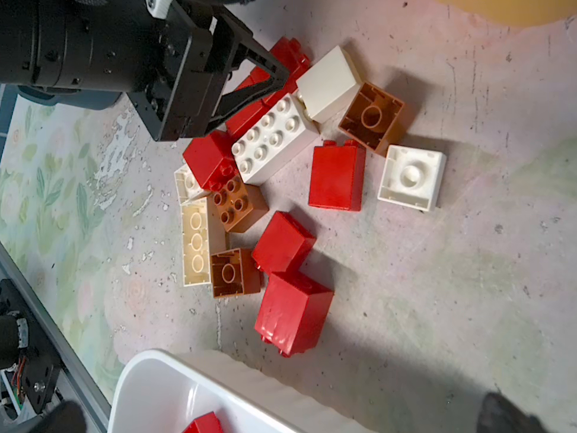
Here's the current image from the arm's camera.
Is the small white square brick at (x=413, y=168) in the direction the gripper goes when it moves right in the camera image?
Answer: yes
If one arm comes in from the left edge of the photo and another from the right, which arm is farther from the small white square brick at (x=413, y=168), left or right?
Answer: left
